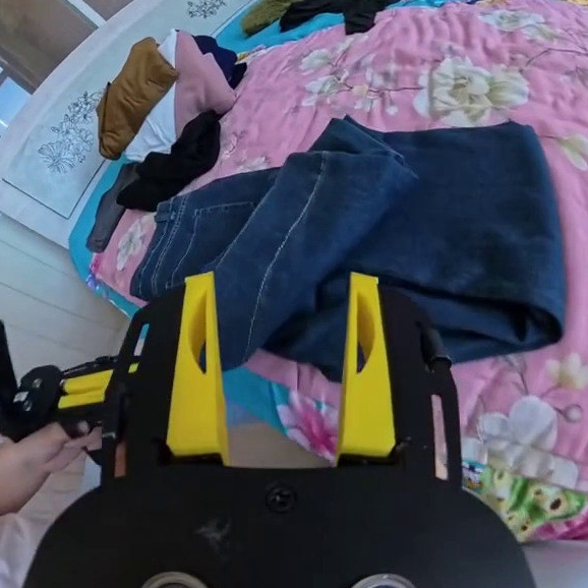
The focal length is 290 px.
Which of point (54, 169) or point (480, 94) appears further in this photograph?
point (54, 169)

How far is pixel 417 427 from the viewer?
6.4 centimetres

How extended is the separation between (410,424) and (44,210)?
1.352 metres

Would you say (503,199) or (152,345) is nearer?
(152,345)

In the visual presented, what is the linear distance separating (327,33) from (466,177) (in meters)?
0.638

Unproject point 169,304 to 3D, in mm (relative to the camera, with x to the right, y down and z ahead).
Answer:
(-44, 4, 96)

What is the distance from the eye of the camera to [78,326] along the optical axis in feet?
3.926

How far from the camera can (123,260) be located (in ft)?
1.963

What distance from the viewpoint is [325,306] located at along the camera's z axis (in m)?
0.281

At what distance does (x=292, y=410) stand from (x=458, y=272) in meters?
0.230

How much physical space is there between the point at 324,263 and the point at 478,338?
149 mm

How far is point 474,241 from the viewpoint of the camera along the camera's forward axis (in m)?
0.226

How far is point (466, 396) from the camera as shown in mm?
200

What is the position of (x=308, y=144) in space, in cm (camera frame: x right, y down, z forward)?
(2.5, -23.5, 41.5)

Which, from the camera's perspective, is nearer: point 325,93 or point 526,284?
point 526,284

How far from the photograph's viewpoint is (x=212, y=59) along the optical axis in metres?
0.553

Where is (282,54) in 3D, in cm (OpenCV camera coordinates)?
(-2.6, -64.4, 60.6)

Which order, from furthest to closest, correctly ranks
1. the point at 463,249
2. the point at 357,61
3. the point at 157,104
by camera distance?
the point at 157,104
the point at 357,61
the point at 463,249

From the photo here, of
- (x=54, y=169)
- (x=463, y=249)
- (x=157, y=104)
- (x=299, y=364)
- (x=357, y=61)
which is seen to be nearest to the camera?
(x=463, y=249)

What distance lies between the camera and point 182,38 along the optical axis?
48.0 centimetres

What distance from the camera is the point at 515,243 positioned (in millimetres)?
202

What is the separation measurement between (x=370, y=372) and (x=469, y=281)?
194 mm

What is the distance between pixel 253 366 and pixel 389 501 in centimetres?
30.3
